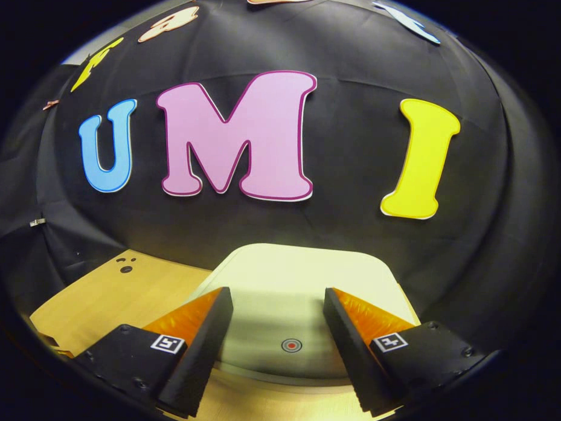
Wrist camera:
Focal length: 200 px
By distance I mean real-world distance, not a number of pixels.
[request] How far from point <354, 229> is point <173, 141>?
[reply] 463mm
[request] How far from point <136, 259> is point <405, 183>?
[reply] 948mm
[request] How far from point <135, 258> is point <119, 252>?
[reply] 137mm
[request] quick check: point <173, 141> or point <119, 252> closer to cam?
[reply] point <173, 141>
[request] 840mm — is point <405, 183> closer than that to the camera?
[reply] yes
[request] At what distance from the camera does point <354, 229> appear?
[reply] 411mm
